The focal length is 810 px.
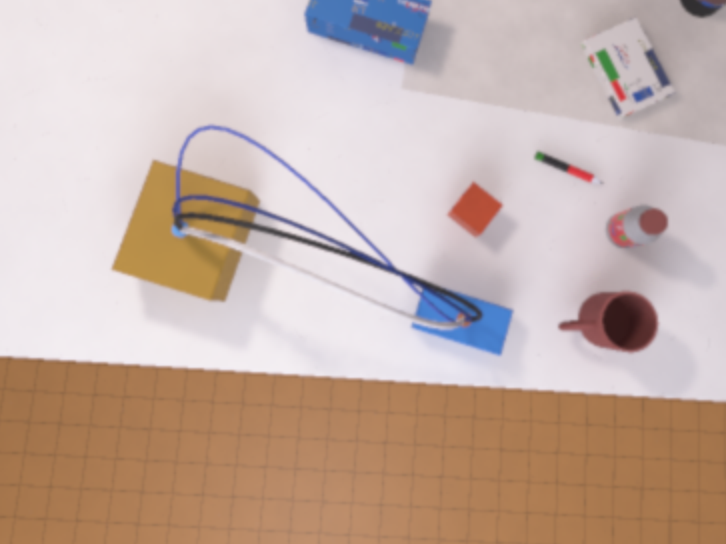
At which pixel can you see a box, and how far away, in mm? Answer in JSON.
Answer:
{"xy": [627, 69], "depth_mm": 1008}

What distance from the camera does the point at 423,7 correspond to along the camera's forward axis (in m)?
0.961

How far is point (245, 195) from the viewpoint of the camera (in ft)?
3.019

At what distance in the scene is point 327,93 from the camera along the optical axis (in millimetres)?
1028

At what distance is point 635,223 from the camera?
929 mm

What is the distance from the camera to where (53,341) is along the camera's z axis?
1017mm

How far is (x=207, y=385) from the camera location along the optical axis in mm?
1757

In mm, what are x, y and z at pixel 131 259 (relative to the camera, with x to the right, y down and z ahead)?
(-252, -18, 917)

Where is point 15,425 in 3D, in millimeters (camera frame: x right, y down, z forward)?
(-694, 295, 1753)

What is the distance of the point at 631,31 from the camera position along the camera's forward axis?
3.314ft

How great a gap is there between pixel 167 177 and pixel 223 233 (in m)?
0.090

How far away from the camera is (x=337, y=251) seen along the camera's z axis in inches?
31.17
